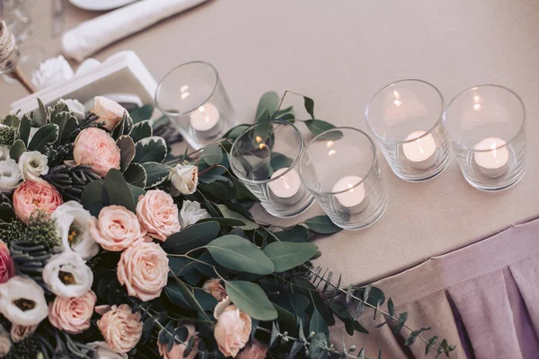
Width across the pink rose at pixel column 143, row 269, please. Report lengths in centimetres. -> 5.0cm
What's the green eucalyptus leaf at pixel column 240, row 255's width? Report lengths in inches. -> 1.1in
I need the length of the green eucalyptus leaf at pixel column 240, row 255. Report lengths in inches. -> 2.4in
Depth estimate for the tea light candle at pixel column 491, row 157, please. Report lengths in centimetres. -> 69.6cm
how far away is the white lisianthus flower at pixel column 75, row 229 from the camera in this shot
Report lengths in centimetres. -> 64.9cm
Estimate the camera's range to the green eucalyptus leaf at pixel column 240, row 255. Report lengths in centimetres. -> 67.8cm
